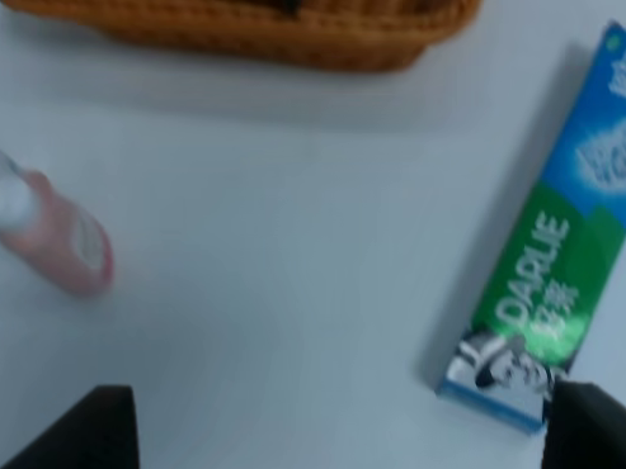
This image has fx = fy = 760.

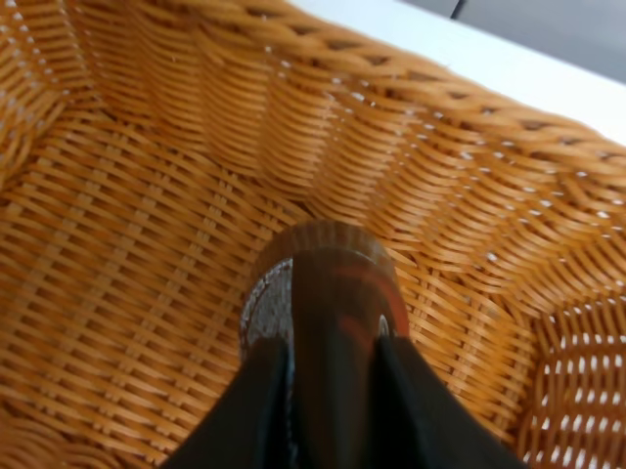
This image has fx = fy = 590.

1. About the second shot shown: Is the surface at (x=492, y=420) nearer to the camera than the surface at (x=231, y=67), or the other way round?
the surface at (x=231, y=67)
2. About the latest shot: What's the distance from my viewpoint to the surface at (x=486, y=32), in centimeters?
approximately 32.2 cm
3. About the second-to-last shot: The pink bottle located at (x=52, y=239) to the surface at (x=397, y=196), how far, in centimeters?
approximately 20.4 cm
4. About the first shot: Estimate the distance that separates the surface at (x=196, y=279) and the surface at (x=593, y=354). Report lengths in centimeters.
approximately 23.5 cm
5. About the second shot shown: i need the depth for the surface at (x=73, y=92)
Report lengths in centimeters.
approximately 24.4 cm
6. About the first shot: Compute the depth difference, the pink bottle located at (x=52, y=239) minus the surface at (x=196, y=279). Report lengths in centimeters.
approximately -8.4 cm
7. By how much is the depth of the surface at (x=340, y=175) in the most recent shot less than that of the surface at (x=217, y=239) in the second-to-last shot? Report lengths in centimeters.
26.0 cm
